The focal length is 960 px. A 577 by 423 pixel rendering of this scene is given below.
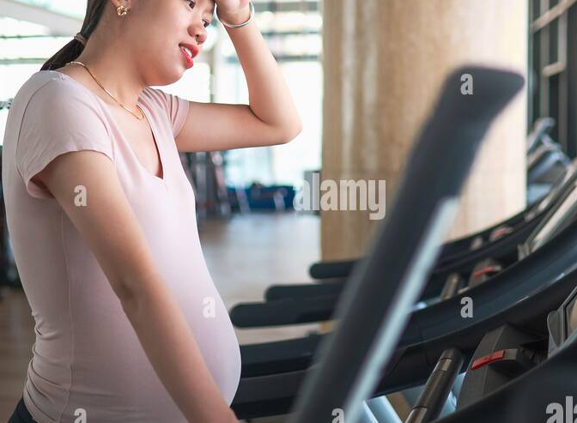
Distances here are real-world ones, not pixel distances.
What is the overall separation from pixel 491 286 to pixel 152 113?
33.7 inches

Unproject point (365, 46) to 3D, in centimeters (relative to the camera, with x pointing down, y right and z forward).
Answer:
(-72, 34, 422)

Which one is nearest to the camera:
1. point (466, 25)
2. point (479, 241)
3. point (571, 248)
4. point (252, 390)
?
point (252, 390)

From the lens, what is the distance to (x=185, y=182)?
1.28 metres

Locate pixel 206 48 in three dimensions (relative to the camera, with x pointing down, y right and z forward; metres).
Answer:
(-2.69, -1.35, 16.01)

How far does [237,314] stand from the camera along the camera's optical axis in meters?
2.33

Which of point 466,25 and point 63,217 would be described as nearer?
point 63,217

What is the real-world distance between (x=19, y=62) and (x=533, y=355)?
9.78 m

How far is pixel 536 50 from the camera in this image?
10.9m

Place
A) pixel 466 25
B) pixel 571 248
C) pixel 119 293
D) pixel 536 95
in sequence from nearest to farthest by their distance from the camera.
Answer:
pixel 119 293 < pixel 571 248 < pixel 466 25 < pixel 536 95

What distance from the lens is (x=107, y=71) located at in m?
1.21

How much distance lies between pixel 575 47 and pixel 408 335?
6.61 metres

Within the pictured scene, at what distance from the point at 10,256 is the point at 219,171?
6.78m

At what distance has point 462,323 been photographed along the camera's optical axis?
1.80 meters

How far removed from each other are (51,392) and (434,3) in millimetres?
3246

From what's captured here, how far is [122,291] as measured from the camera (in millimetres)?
999

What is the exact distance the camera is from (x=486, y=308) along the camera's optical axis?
6.01 feet

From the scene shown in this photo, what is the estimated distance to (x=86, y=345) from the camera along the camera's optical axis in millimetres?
1153

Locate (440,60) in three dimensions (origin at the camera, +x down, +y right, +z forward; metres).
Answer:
(-0.65, 0.65, 4.12)

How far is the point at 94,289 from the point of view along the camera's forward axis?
114 centimetres

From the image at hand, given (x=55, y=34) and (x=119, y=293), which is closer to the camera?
(x=119, y=293)

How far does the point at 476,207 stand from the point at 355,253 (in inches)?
24.0

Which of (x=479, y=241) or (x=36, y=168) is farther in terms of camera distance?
(x=479, y=241)
